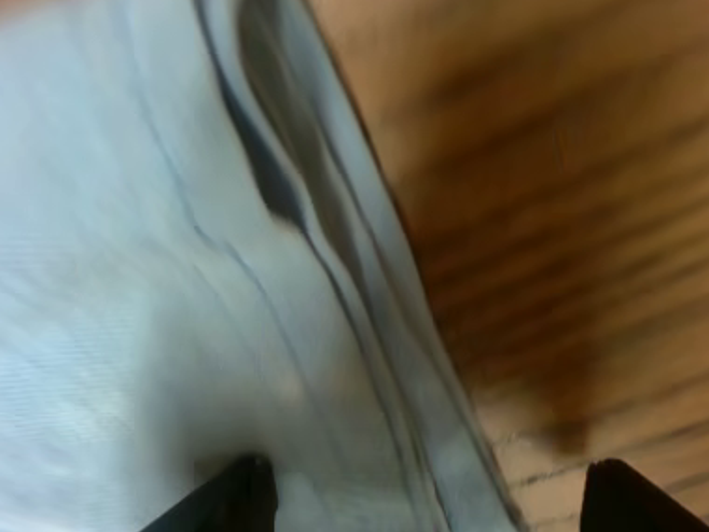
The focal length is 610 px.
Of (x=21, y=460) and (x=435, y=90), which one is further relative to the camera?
(x=21, y=460)

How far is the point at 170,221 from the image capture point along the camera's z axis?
3.70 inches

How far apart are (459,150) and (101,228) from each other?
5.5cm

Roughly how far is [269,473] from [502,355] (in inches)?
1.68

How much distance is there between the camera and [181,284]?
0.10 meters

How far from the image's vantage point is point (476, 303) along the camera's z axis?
0.09 meters

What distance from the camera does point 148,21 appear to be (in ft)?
0.28

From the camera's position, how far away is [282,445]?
4.09 inches

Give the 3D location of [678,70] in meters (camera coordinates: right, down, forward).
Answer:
(0.046, -0.028, 0.081)

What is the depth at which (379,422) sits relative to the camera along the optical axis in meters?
0.10

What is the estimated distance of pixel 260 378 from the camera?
0.10 m

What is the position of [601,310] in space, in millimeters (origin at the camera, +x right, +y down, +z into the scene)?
(39, 7, 93)

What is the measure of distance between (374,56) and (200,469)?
7.3 cm

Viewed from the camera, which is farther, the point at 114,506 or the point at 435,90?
the point at 114,506

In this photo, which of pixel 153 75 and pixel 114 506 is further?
pixel 114 506

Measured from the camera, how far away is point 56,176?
9.4 cm

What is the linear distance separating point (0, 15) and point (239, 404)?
0.07 meters

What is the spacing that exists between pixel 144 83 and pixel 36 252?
0.103 ft

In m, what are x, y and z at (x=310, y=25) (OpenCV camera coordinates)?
(-0.006, -0.033, 0.084)

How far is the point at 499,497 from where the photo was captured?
10.4cm
